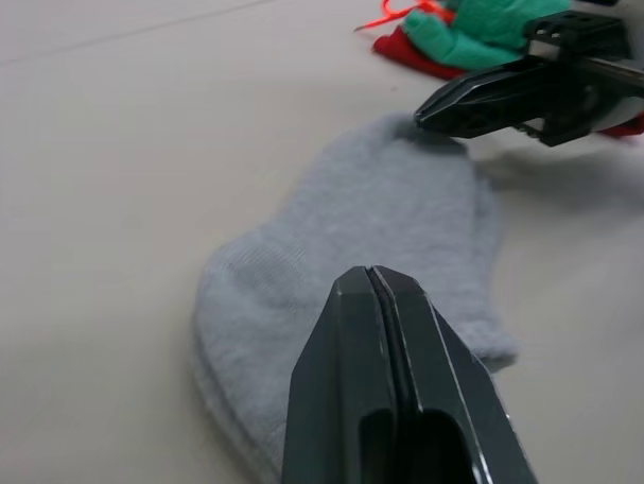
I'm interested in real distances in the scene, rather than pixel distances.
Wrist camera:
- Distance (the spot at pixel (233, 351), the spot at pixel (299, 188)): 0.087 m
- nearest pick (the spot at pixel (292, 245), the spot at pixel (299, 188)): the spot at pixel (292, 245)
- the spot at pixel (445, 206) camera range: 0.174 m
